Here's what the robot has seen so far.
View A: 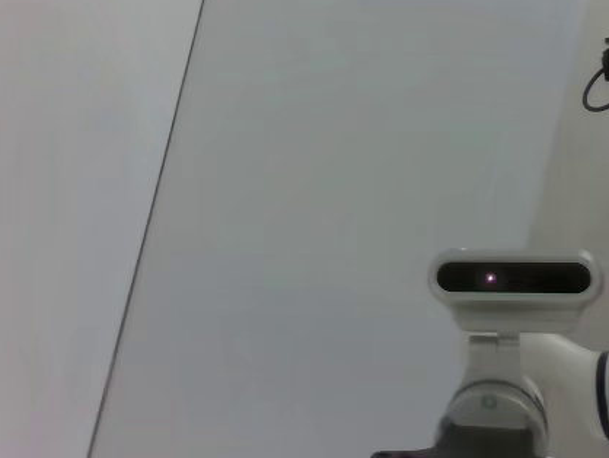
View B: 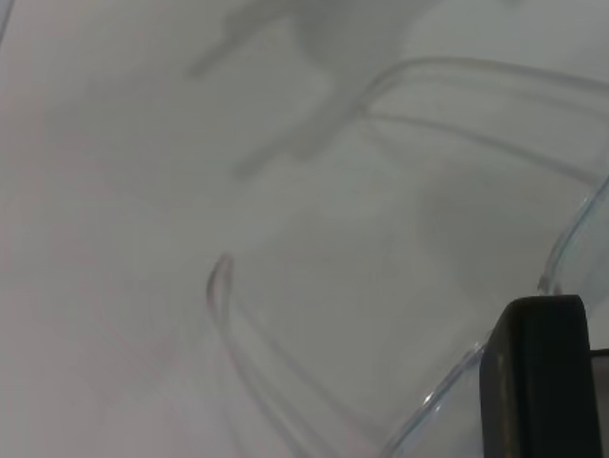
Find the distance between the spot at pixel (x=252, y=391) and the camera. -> 34.0 cm
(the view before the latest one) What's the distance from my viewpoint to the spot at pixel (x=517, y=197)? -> 88.8 cm
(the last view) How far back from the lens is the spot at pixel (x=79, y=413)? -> 37.6 cm
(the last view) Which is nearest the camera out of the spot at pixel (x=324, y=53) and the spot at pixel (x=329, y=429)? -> The spot at pixel (x=329, y=429)
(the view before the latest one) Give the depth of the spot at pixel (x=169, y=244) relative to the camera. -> 93.0 cm
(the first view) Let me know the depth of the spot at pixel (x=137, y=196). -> 89.1 cm
